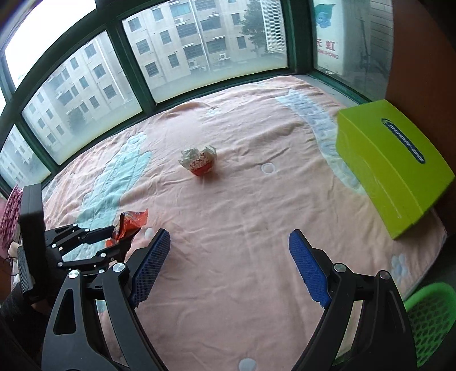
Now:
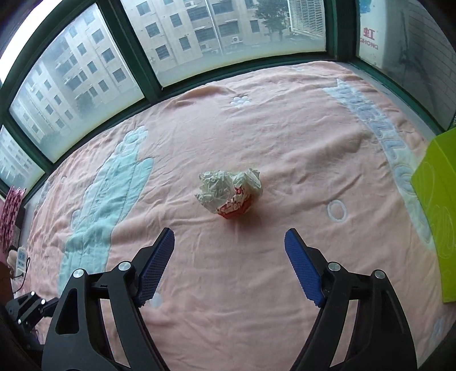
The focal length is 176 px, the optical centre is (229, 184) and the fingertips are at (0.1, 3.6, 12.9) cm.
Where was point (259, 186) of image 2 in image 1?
[214, 153]
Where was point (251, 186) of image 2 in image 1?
[209, 153]
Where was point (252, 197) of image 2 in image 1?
[212, 162]
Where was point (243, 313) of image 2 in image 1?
[205, 229]
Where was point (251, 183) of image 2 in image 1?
[209, 151]
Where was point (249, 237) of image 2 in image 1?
[210, 185]
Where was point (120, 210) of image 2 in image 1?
[127, 184]
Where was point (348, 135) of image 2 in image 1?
[283, 125]
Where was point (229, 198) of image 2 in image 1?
[196, 159]
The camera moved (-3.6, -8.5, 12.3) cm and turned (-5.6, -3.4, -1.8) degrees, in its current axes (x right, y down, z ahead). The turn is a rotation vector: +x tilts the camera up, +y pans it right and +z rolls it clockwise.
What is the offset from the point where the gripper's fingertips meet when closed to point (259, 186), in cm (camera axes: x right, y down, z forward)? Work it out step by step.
Same point in image 1: (214, 153)
Lens distortion: small
Without the rotation = (214, 153) rotated by (5.6, 3.4, 1.8) degrees = (226, 135)
Disparity in y = 135 - 186 = -51 px
Pixels from centre = 135 - 184 = -49 px
Depth = (focal length × move down - pixels from centre × move ahead) / disparity = (176 × (-8.5) - (-49) × 12.3) / (-51) = (-1496 - (-602.7)) / (-51) = -893.3 / (-51) = 17.5 cm
Right of the camera = (x - centre x) × depth / focal length = (259 - 229) × 17.5 / 176 = 3.0 cm
Down from the camera = (y - centre y) × depth / focal length = (186 - 184) × 17.5 / 176 = 0.2 cm
From the fingertips = (right, down, depth) - fingertips = (3.0, 0.2, 17.5) - (0.1, 3.6, 12.9) = (2.9, -3.4, 4.6) cm
Between the fingers? no
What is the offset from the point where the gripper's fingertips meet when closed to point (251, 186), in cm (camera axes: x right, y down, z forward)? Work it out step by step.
Same point in image 1: (209, 153)
Lens distortion: small
Without the rotation = (209, 153) rotated by (5.6, 3.4, 1.8) degrees = (220, 135)
Disparity in y = 135 - 186 = -51 px
Pixels from centre = 135 - 184 = -49 px
Depth = (focal length × move down - pixels from centre × move ahead) / disparity = (176 × (-8.5) - (-49) × 12.3) / (-51) = (-1496 - (-602.7)) / (-51) = -893.3 / (-51) = 17.5 cm
Right of the camera = (x - centre x) × depth / focal length = (251 - 229) × 17.5 / 176 = 2.2 cm
Down from the camera = (y - centre y) × depth / focal length = (186 - 184) × 17.5 / 176 = 0.2 cm
From the fingertips = (right, down, depth) - fingertips = (2.2, 0.2, 17.5) - (0.1, 3.6, 12.9) = (2.1, -3.4, 4.6) cm
Between the fingers? no
